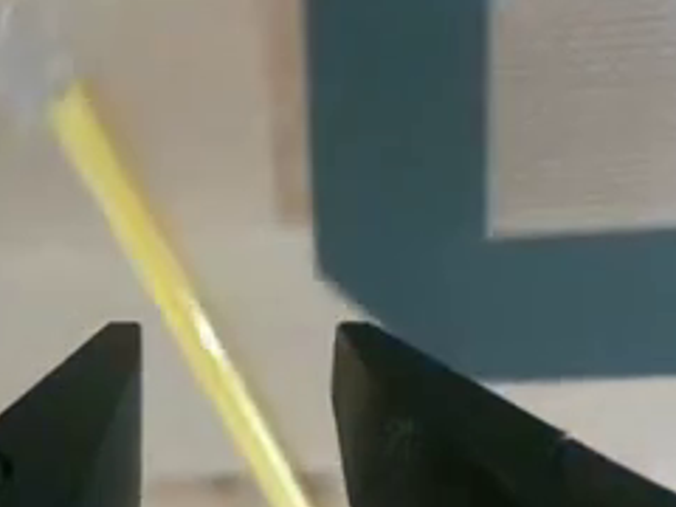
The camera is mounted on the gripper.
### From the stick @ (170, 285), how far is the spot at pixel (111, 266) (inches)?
0.4

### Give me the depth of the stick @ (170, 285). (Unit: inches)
5.9

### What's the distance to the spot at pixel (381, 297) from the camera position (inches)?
6.1

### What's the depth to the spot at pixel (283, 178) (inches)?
5.7

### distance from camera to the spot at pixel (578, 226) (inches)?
6.0

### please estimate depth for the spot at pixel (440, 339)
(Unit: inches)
6.2

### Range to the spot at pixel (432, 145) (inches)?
5.7

